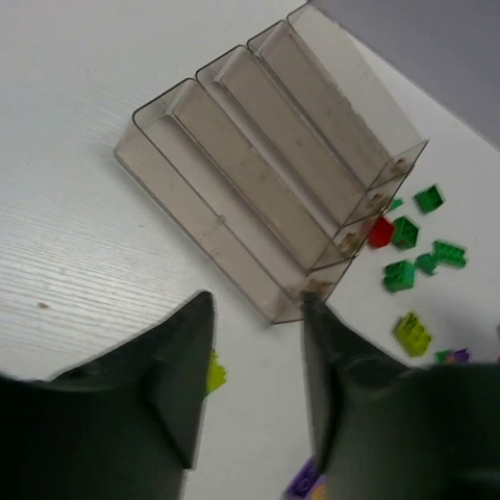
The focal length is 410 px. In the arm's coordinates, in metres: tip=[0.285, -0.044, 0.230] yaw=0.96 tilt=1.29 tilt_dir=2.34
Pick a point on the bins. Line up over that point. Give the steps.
Bins: pixel (259, 177)
Going straight down, the gripper lands at: (108, 352)
Gap right in the picture ≈ 0.121 m
Gap up in the picture ≈ 0.186 m
Picture right, in the arm's axes = (cos(yaw), sin(yaw)) = (cos(0.96), sin(0.96)) = (0.574, 0.819)
Picture up, in the arm's axes = (-sin(yaw), cos(yaw)) = (-0.819, 0.574)
Move = gap right · picture right + gap up · picture up = 0.121 · (0.574, 0.819) + 0.186 · (-0.819, 0.574) = (-0.083, 0.206) m
Goal = tip + move = (0.285, -0.044) + (-0.083, 0.206) = (0.202, 0.162) m
Length of the move = √((-0.083)² + 0.206²) = 0.222 m
Lined up to begin with (within 0.02 m)? 0.222 ≥ 0.02, so no
